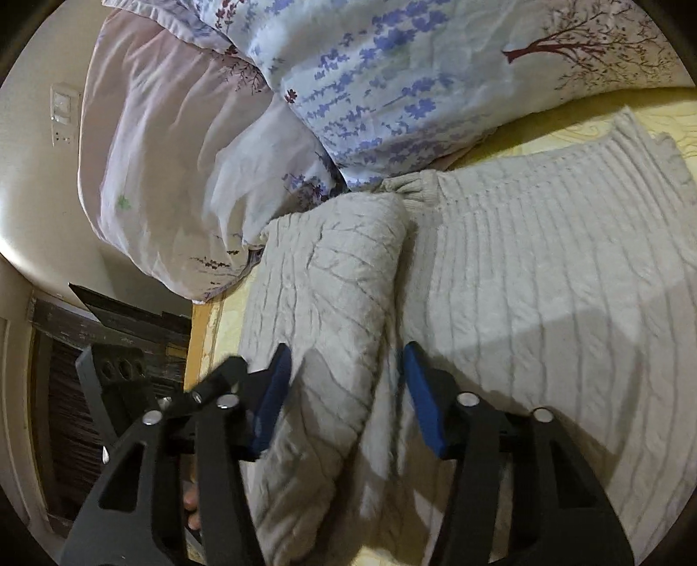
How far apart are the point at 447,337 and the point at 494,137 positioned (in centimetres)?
13.9

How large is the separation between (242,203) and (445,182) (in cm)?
19.0

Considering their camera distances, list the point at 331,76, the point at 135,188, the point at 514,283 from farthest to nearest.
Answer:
the point at 135,188 > the point at 331,76 > the point at 514,283

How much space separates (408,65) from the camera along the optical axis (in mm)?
104

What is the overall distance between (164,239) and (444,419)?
36.9 cm

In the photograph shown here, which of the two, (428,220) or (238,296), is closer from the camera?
(428,220)

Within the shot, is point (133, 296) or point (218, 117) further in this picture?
point (133, 296)

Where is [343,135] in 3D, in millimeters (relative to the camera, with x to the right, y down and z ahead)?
(-3, -99, 159)

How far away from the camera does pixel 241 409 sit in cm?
7.4

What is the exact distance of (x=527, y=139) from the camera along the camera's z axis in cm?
12.5

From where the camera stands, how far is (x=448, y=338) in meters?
0.116

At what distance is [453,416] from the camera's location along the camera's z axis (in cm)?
7.0

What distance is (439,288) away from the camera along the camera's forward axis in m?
0.131

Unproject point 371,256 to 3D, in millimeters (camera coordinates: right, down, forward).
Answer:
(12, -13, 134)

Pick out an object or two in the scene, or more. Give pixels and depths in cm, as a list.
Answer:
- sweater (545, 270): 9.2 cm

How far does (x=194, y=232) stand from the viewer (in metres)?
0.296

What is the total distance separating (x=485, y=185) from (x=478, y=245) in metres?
0.042

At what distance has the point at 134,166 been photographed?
0.635 ft
